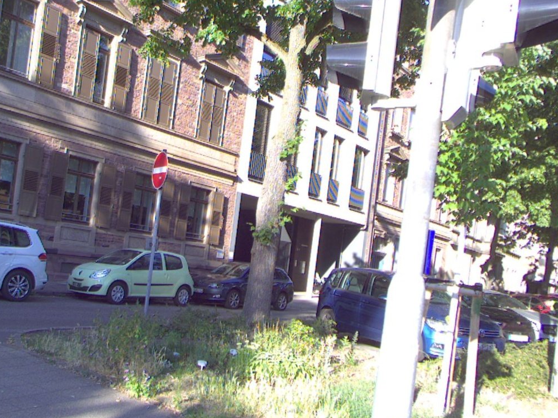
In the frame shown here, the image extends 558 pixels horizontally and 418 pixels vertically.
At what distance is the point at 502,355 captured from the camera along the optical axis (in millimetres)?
10085

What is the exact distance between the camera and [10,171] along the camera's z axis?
1563cm

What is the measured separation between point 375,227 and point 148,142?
55.6 feet

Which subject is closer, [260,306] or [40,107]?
[260,306]

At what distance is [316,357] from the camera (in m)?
8.27

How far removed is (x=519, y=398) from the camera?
7.84 m

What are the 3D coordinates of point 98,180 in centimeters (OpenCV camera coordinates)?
(-586, -90, 1728)

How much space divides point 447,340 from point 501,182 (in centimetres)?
451

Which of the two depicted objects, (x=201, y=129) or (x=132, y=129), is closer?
(x=132, y=129)

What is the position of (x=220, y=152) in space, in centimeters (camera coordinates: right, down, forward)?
(-236, -216, 2184)

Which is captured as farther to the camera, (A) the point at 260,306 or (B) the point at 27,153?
(B) the point at 27,153

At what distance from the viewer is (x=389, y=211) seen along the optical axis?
1324 inches

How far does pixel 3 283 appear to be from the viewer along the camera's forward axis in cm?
1077

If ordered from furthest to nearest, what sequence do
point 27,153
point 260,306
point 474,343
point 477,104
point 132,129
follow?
point 132,129 > point 27,153 > point 260,306 > point 474,343 > point 477,104

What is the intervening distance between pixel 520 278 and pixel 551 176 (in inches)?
2026

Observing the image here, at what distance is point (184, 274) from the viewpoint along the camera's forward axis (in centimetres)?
1535

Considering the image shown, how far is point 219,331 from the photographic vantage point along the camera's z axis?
8.59 metres

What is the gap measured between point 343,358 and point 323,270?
23936 mm

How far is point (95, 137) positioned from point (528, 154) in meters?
13.8

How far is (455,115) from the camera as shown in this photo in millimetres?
2470

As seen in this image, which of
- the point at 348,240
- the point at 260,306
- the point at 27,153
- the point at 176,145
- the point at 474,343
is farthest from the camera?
the point at 348,240

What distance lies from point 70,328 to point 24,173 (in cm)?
777

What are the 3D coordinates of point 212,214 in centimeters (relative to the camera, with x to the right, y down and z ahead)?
(-265, 19, 2157)
